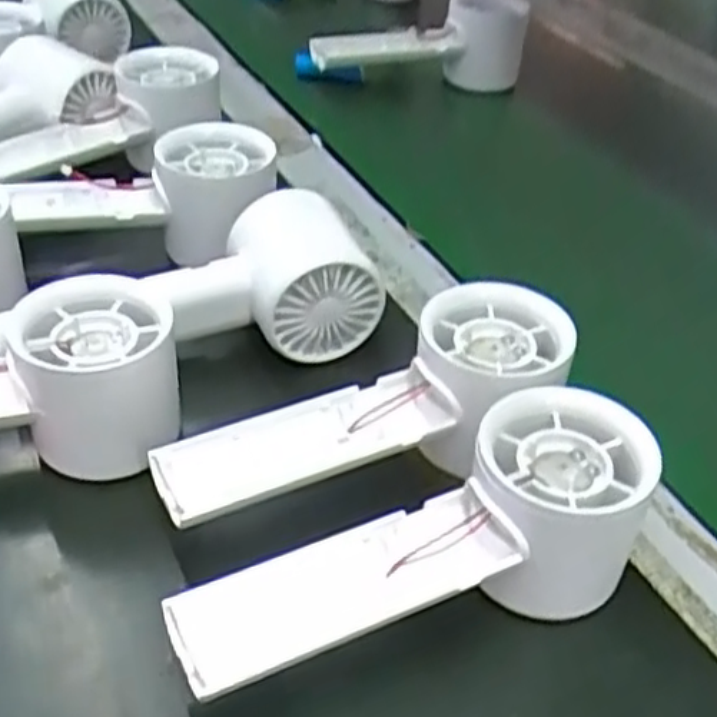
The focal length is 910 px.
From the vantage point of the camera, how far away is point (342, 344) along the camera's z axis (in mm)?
401

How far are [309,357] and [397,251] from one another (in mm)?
107

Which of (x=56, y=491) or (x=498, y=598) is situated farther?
(x=56, y=491)

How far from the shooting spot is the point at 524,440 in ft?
0.98

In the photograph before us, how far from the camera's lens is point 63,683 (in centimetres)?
27.4

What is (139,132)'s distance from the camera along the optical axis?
20.31 inches

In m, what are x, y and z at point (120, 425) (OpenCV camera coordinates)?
(-0.089, 0.025, 0.341)

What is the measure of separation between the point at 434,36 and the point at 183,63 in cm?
22.7

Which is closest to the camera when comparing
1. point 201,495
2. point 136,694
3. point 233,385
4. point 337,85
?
point 136,694

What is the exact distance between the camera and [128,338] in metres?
0.33

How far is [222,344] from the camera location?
400 millimetres

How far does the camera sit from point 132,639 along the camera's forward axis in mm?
288

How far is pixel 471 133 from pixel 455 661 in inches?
20.36

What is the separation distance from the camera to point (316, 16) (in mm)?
858

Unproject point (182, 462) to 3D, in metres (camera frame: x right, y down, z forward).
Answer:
(-0.062, 0.037, 0.320)

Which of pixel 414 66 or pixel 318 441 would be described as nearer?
pixel 318 441

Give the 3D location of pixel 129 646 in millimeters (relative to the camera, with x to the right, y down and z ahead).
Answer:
(-72, 91, 286)

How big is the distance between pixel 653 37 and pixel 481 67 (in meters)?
0.17

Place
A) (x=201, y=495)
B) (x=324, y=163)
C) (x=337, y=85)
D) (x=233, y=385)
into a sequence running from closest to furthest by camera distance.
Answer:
(x=201, y=495), (x=233, y=385), (x=324, y=163), (x=337, y=85)

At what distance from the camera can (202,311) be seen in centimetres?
38.0

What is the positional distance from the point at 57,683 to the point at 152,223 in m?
0.23

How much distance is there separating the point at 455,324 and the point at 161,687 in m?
0.17

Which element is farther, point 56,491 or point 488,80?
point 488,80
